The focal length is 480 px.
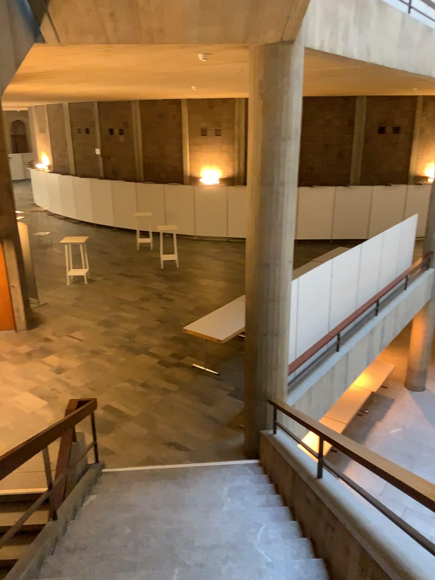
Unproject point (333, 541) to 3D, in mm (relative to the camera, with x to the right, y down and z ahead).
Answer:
(715, 1582, 2959)

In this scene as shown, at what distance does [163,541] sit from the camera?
362cm

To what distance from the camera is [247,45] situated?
4.51 metres

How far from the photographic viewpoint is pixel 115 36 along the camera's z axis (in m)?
4.29

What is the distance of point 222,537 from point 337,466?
1034 millimetres

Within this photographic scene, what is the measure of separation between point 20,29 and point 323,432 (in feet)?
12.4

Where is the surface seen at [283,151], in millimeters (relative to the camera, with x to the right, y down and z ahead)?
(656, -1298, 4746)

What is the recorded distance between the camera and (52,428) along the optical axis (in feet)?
11.3

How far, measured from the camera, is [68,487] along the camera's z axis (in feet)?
14.9

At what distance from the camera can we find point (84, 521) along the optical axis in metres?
4.03

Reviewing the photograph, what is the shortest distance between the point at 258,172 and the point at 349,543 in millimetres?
3421

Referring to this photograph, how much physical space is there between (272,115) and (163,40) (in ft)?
4.00

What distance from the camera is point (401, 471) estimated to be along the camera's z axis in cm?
217

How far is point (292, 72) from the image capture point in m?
4.53

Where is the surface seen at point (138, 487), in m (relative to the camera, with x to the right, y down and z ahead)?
(-0.78, 2.03, 4.82)

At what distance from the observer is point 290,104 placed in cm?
461
